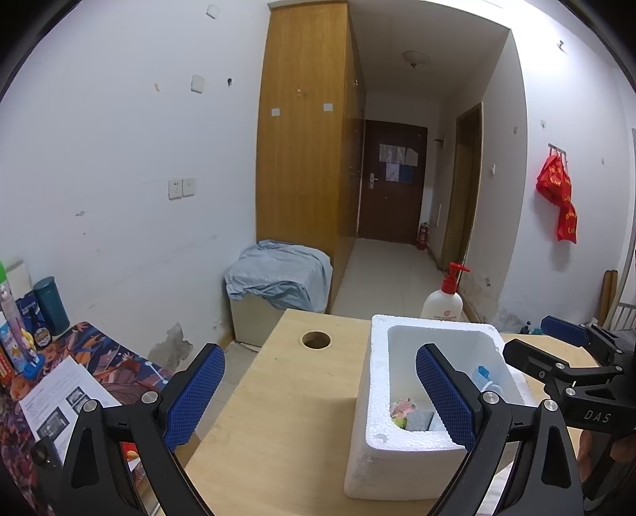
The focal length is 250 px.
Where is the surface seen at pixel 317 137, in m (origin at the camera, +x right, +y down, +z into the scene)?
(-0.010, -0.901, 1.410)

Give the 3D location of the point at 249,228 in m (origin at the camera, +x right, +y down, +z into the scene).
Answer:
(-0.486, -0.338, 1.643)

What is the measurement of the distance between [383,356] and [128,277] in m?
0.914

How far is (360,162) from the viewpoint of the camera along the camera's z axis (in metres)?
3.343

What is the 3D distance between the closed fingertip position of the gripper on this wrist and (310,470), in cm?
23.9

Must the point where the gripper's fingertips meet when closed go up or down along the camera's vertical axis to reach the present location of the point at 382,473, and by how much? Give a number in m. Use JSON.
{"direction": "down", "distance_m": 0.132}

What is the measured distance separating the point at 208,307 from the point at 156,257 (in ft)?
1.634

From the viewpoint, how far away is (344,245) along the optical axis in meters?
2.288

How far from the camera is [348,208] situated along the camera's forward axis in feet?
7.335

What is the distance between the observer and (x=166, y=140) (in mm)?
750

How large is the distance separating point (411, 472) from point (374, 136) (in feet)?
13.767

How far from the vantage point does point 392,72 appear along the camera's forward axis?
223.4cm

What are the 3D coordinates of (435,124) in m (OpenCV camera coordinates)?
(1.907, -2.498, 3.104)

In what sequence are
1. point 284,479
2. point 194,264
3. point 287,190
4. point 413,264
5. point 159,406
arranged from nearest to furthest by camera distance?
point 159,406 < point 284,479 < point 194,264 < point 287,190 < point 413,264

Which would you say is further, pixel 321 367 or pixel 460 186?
pixel 460 186

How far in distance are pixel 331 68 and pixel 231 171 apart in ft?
3.185

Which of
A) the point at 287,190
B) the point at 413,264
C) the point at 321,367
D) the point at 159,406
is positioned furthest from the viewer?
the point at 413,264

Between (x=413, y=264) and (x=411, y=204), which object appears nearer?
(x=413, y=264)

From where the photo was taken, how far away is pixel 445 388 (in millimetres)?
80

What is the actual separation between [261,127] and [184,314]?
1.313 m

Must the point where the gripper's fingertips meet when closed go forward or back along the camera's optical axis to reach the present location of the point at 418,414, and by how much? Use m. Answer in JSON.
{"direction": "forward", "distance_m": 0.120}

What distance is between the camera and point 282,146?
4.843 ft

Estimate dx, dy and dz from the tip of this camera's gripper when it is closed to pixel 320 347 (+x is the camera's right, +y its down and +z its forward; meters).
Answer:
(0.003, 0.114, 0.371)

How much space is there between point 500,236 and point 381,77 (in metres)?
2.702

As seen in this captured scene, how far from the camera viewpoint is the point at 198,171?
100.9cm

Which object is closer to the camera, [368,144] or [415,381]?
[415,381]

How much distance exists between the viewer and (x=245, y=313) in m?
1.406
